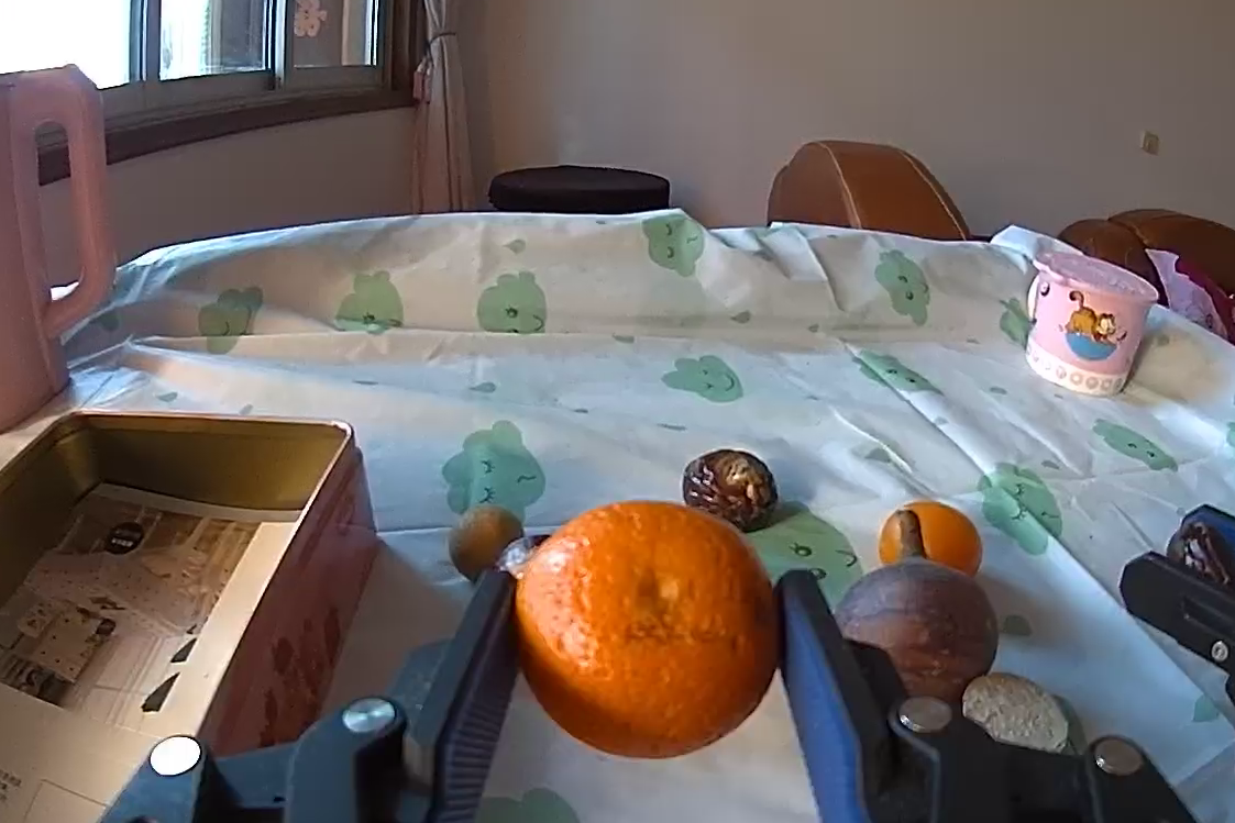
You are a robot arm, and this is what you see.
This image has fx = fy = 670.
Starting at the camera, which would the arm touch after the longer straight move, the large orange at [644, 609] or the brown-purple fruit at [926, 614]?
the brown-purple fruit
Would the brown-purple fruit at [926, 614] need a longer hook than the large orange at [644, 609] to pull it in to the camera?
yes
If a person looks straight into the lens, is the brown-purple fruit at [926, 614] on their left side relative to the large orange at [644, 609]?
yes
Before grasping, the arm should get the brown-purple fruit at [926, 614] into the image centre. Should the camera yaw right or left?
right
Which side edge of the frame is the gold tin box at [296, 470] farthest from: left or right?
right
